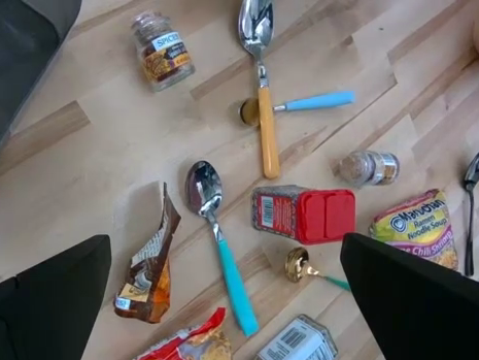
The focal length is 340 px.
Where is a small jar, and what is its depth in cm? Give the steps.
Location: (164, 62)
Endpoints: (138, 58), (180, 37)
Size in pixels = √((180 - 138)² + (58 - 37)²) = 47 px
Physical size ≈ 4.0 cm
Depth = focal length × physical size / size in pixels = 340 × 4.0 / 47 = 28.9 cm
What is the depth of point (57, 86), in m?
0.278
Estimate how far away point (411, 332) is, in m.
0.077
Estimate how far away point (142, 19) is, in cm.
27.1
